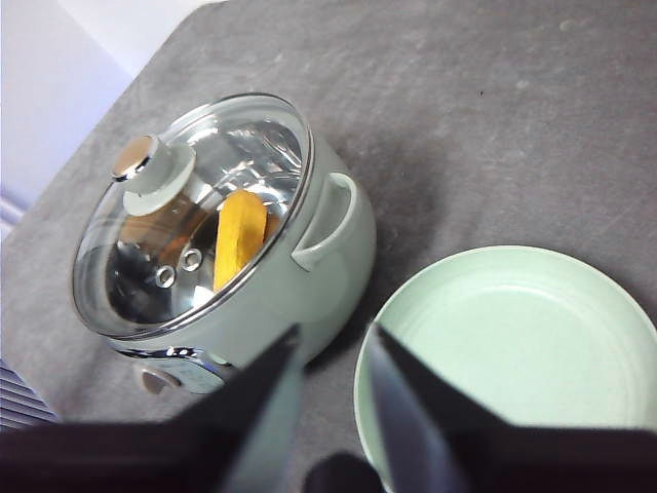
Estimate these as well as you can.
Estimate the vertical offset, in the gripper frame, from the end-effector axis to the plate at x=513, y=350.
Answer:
It's 4.6 in down in the gripper's frame.
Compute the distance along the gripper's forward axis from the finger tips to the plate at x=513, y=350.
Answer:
The plate at x=513, y=350 is 6.4 in ahead.
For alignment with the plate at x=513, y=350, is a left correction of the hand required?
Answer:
No
